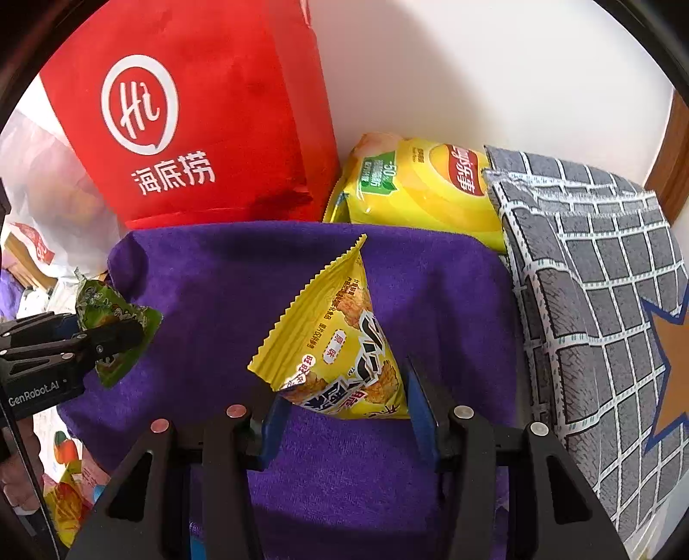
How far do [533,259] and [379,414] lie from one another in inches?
4.37

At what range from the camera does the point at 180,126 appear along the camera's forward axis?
11.8cm

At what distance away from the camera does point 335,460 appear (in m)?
0.126

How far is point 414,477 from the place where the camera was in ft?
0.371

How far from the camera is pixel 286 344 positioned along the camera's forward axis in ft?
0.224

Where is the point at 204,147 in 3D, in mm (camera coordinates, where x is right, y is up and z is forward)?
(-94, 93, 133)

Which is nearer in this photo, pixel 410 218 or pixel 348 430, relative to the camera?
pixel 348 430

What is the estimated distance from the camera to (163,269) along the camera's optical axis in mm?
212

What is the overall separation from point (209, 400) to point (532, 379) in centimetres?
21.1

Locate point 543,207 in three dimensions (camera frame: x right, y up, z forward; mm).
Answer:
(150, 67, 158)

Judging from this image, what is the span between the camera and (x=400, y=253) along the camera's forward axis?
0.172 m

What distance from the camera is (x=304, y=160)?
0.148 meters

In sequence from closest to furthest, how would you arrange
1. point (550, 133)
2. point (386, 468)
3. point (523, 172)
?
point (386, 468) < point (523, 172) < point (550, 133)

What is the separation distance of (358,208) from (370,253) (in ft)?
0.115

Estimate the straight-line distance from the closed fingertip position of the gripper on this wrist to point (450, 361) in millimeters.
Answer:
57

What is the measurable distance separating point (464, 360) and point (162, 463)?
14.0cm

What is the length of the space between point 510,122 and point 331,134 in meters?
0.186

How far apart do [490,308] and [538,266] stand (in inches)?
1.44

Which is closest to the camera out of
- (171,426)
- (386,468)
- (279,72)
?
(171,426)

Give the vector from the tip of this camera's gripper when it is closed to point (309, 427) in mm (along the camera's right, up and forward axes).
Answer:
(-25, -41, 9)

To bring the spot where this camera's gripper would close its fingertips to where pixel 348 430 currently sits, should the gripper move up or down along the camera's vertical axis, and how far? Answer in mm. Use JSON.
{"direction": "down", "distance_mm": 41}

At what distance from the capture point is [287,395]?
6.9 centimetres

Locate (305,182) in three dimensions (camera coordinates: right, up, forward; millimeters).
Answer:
(-29, 72, 160)

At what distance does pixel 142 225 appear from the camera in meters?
0.203

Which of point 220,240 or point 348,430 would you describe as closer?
point 348,430

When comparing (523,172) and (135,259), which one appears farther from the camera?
(135,259)

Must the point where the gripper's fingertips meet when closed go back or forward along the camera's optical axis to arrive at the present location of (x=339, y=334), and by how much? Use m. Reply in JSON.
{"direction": "back", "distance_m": 0.054}
